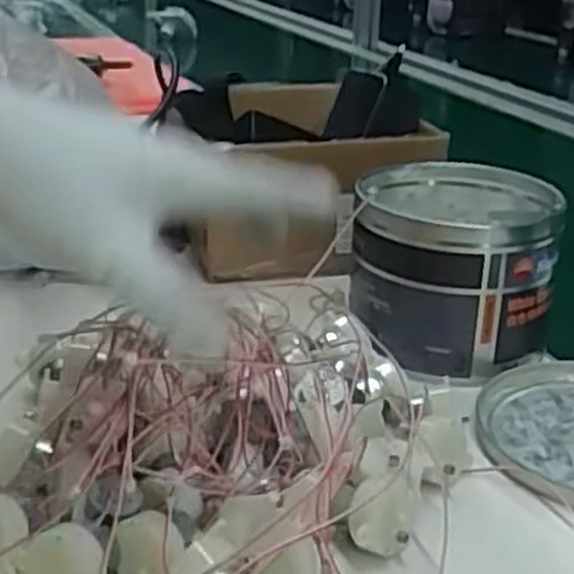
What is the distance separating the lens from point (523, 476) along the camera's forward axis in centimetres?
43.9

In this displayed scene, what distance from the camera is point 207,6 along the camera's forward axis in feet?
8.597

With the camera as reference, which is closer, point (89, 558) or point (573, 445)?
point (89, 558)

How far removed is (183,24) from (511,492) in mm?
1554

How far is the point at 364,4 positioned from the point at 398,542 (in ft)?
6.364

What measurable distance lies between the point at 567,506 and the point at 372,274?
0.173 meters

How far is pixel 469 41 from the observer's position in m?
1.907

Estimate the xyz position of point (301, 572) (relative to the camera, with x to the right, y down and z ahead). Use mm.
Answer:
(6, 110, 346)

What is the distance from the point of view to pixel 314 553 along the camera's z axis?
1.154ft

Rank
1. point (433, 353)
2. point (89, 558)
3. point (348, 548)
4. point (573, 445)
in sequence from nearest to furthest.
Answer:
point (89, 558) < point (348, 548) < point (573, 445) < point (433, 353)

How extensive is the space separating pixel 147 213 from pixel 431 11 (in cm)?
177.1

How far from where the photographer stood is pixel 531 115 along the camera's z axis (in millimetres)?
1261

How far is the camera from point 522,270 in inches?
19.80

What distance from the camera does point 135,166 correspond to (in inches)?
13.31

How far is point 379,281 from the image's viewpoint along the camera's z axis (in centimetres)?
52.6

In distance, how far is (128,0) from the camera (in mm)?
2279

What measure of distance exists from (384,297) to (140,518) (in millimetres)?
220

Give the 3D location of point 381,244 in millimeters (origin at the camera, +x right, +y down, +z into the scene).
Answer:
(55, -25, 514)

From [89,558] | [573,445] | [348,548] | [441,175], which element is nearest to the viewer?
[89,558]

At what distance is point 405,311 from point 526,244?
80 millimetres

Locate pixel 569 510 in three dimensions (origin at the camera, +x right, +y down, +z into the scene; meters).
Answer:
(0.134, 0.106, 0.422)

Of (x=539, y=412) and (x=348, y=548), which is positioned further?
(x=539, y=412)

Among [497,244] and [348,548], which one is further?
[497,244]
